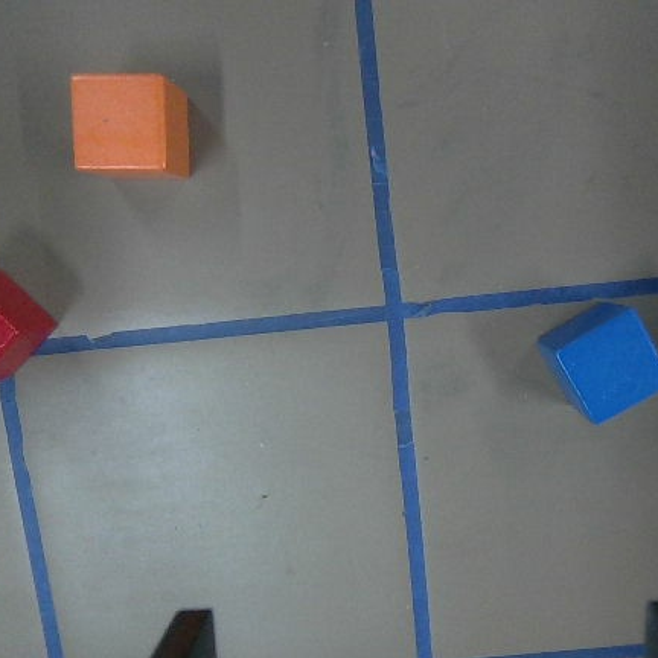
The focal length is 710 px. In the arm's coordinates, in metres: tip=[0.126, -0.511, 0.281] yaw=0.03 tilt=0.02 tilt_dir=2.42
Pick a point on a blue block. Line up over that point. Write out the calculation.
Blue block: at (605, 361)
Where the gripper would land: (398, 412)
Error right in the image ~ 0.112 m
Error up in the image ~ 0.034 m
Image right, in the arm's axes = (cos(yaw), sin(yaw)) = (cos(0.03), sin(0.03)) = (1.000, 0.030)
Image up, in the arm's axes = (-sin(yaw), cos(yaw)) = (-0.030, 1.000)
Move = error right * image right + error up * image up = 0.112 * (1.000, 0.030) + 0.034 * (-0.030, 1.000) = (0.111, 0.037) m
Goal = tip + move = (0.126, -0.511) + (0.111, 0.037) = (0.237, -0.474) m
Distance to move = sqrt(0.111**2 + 0.037**2) = 0.117 m
Lined up to begin with (within 0.02 m)? 0.117 >= 0.02, so no
